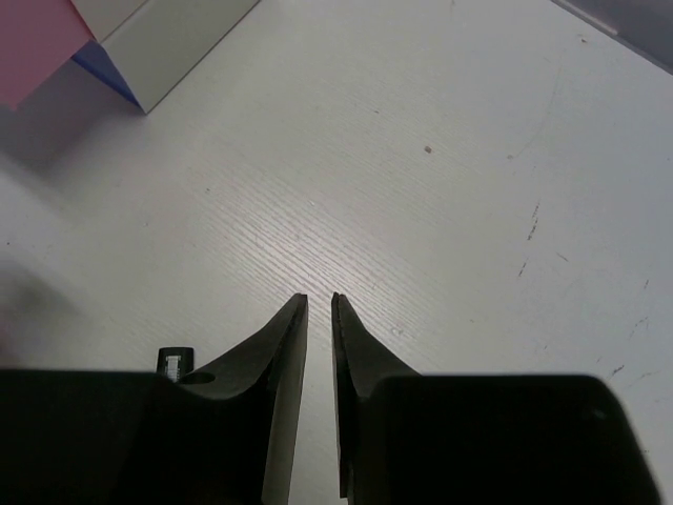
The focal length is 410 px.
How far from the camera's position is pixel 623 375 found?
323 mm

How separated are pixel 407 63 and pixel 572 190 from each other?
0.187 meters

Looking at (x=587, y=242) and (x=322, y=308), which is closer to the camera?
(x=322, y=308)

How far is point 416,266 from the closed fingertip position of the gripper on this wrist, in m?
0.194

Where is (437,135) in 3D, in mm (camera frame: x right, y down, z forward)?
(89, -108, 360)

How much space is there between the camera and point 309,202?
335 millimetres

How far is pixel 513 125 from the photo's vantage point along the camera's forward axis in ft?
1.213

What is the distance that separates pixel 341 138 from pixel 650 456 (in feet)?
1.140

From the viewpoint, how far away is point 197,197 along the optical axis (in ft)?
1.073

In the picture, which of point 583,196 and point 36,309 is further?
point 583,196

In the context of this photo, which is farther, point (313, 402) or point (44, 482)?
point (313, 402)

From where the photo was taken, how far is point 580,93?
0.385 metres

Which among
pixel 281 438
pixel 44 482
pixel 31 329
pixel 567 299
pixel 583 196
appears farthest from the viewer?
pixel 583 196

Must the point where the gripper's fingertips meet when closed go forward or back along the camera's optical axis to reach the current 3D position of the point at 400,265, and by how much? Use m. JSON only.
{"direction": "forward", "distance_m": 0.179}

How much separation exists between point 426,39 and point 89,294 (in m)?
0.363

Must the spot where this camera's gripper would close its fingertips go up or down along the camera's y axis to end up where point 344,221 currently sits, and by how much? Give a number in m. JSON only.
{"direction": "up", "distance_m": 0.047}

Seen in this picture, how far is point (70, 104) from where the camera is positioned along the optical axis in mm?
337

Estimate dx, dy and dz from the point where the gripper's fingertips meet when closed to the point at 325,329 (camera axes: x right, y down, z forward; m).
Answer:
(-0.002, 0.037, 0.162)

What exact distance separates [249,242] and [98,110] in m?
0.170

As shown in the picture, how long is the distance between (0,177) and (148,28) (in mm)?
166

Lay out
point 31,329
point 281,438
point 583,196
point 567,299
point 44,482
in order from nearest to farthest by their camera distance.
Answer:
point 44,482 → point 281,438 → point 31,329 → point 567,299 → point 583,196

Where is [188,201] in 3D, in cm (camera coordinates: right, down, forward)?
(-11.7, -4.5, 32.6)

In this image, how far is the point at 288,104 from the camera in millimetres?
354

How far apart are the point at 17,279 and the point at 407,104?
34.1cm

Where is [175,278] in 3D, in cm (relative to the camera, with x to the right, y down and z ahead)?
(-12.2, 1.5, 31.0)

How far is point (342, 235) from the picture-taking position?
33.0cm

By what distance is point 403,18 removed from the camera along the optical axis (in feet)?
1.270
